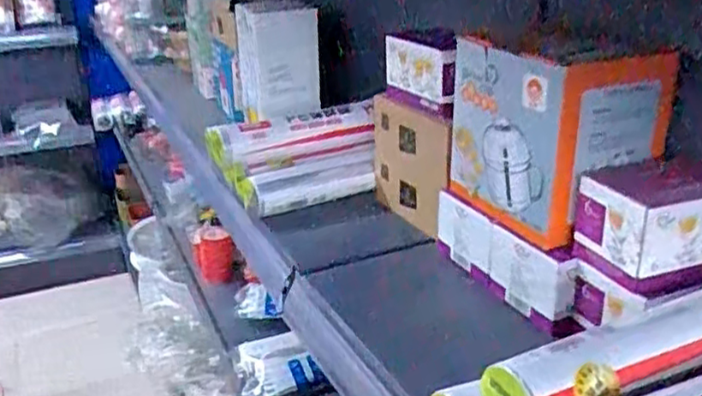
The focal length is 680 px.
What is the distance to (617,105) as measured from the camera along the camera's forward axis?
0.613 metres

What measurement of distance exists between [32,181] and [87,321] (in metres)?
0.775

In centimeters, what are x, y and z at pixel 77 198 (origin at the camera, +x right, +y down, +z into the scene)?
(-102.4, 0.2, 256.4)

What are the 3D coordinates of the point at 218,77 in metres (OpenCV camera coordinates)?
(-0.289, -0.263, 1.495)

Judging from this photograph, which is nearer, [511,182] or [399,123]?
[511,182]

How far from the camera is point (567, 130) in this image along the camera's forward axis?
0.592 meters

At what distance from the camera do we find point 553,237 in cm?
63.4

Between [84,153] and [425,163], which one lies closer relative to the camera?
[425,163]

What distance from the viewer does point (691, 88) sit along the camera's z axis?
62.2 cm

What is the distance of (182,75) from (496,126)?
4.289 ft

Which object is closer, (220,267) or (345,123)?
(345,123)

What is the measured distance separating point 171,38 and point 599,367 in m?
1.457

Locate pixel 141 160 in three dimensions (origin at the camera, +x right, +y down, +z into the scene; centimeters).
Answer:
(-65.2, -11.6, 213.2)

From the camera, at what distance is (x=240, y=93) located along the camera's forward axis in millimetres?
1528

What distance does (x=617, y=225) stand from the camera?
0.559m

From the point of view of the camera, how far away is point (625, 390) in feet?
1.372

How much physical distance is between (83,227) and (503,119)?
7.548 ft

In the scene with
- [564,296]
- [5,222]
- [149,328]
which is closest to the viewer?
[564,296]

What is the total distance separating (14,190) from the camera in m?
2.575

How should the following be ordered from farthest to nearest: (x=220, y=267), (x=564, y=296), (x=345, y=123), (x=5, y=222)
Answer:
(x=5, y=222) → (x=220, y=267) → (x=345, y=123) → (x=564, y=296)

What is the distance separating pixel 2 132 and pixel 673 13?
241.9 centimetres

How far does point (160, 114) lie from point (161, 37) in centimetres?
35.7

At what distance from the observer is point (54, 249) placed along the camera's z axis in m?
2.685
